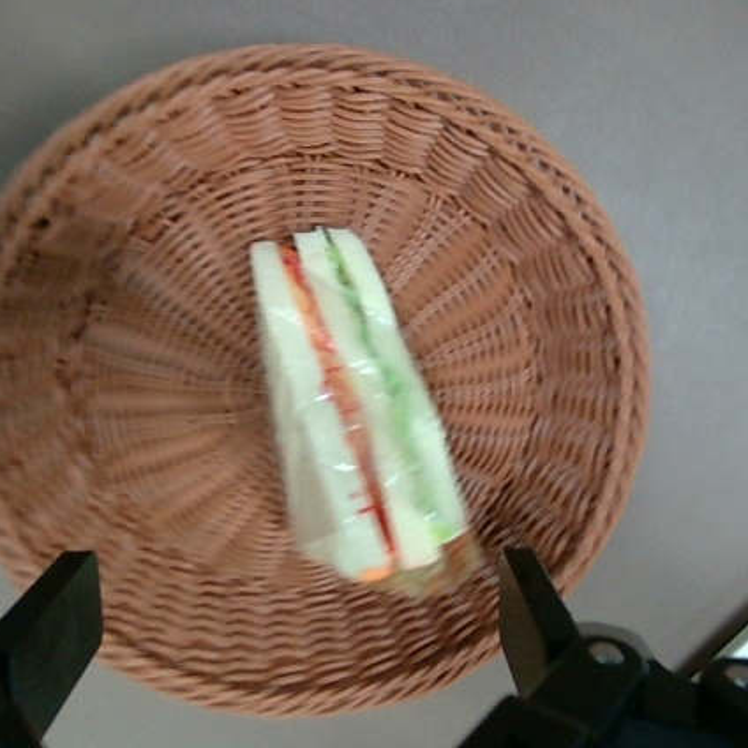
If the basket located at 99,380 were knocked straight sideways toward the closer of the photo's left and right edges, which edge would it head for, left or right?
Left
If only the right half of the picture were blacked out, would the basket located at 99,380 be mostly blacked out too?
No
